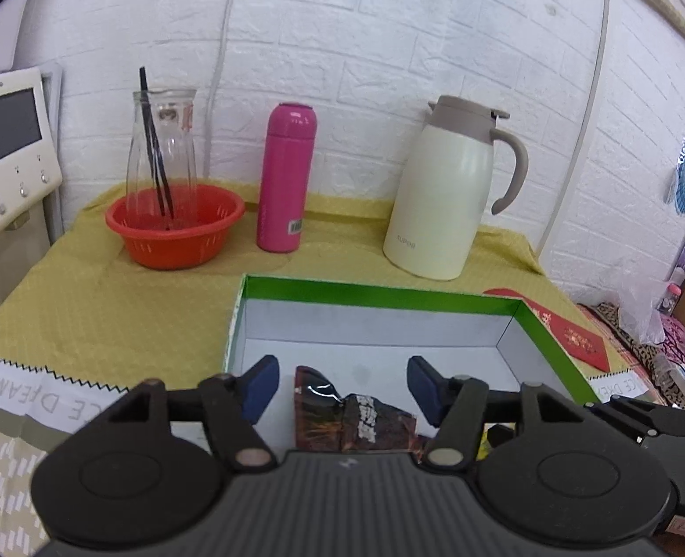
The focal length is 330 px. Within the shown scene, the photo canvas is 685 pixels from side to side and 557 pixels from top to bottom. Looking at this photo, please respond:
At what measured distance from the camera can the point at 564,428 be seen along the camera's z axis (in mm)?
58

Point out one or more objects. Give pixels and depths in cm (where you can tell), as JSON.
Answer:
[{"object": "glass carafe", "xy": [160, 144]}, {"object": "green-rimmed white box", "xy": [384, 294], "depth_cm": 28.2}, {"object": "pink bottle", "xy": [286, 177], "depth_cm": 39.7}, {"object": "dark red snack bag", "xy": [354, 421]}, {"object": "cream thermos jug", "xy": [446, 188], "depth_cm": 40.7}, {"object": "orange basket", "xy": [174, 228]}]

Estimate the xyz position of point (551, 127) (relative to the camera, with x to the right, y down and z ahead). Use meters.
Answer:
(0.396, -0.291, 0.481)

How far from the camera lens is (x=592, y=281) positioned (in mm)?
712

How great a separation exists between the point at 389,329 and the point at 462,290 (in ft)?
0.68

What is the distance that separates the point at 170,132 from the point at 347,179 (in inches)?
11.05

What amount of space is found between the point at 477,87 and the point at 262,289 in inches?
18.25

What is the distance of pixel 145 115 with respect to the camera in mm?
274

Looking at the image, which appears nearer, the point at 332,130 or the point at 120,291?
the point at 120,291

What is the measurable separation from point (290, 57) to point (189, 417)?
0.47 meters

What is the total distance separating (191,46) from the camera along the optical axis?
347 mm

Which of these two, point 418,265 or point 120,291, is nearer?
point 120,291

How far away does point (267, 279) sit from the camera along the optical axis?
0.26m

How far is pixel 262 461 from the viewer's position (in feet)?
0.19

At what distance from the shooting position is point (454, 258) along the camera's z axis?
45.8 centimetres

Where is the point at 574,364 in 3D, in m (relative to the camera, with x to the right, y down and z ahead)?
(0.204, 0.076, 0.229)

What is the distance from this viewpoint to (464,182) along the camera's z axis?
39.9 centimetres

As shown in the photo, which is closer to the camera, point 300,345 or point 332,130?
point 300,345
